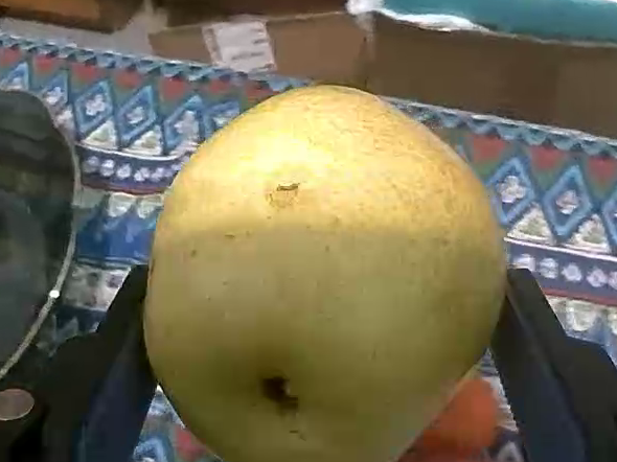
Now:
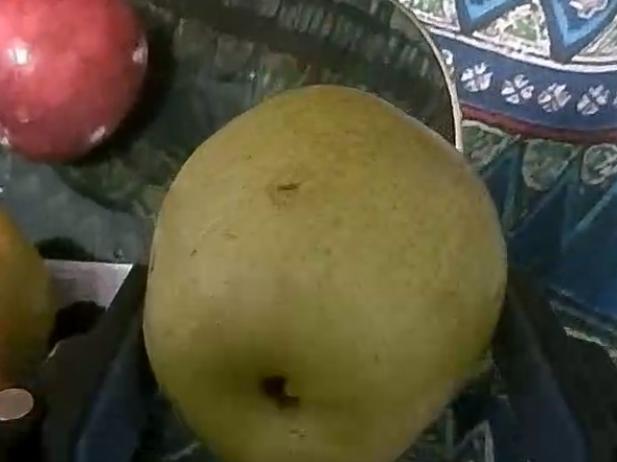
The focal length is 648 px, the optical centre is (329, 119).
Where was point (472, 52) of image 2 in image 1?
[121, 159]
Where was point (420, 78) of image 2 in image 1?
[66, 162]
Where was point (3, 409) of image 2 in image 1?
on the gripper
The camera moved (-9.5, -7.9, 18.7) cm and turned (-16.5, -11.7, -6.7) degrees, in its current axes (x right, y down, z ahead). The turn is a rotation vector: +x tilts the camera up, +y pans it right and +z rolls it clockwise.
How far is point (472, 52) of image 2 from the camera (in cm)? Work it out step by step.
In image 1: (121, 159)
Lens distortion: too large to triangulate
Depth ≈ 22.0 cm
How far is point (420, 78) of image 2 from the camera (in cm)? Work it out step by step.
In image 1: (66, 162)
Lens distortion: too large to triangulate
Depth ≈ 16.5 cm
